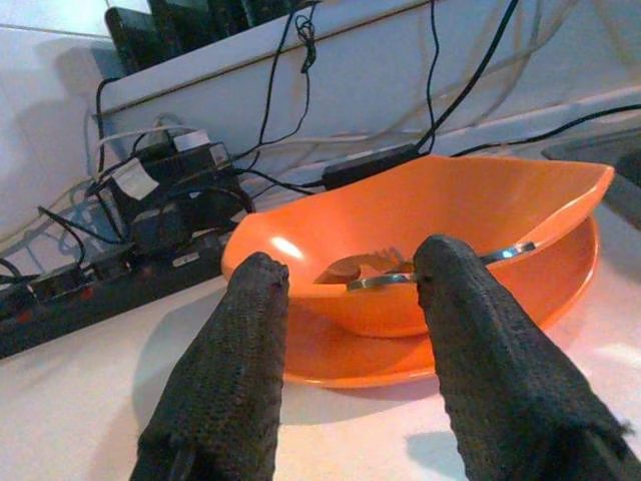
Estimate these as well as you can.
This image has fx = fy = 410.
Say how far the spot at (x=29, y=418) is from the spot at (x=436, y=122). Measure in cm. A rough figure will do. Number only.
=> 48
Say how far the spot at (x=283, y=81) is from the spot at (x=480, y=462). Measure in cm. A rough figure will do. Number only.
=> 57
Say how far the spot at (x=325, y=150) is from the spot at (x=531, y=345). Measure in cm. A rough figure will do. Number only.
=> 55
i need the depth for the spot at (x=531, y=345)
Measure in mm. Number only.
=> 63
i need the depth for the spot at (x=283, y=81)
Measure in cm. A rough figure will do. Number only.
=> 56
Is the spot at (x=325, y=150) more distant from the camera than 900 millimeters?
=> no
